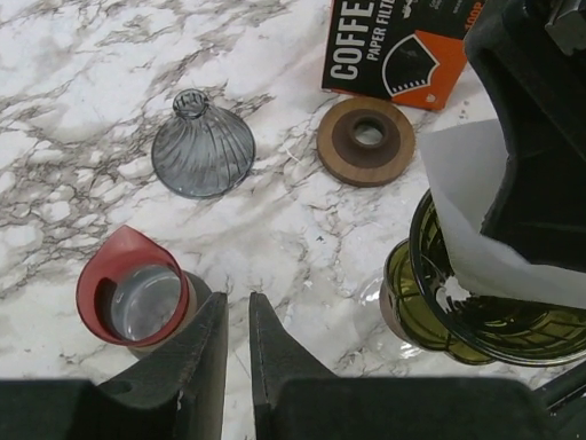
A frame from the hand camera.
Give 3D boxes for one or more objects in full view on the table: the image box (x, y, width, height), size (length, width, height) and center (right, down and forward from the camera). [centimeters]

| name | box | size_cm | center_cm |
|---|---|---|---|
| round wooden coaster | [317, 97, 98, 90] | [9.9, 9.6, 2.4] | [7.4, -8.0, 47.2] |

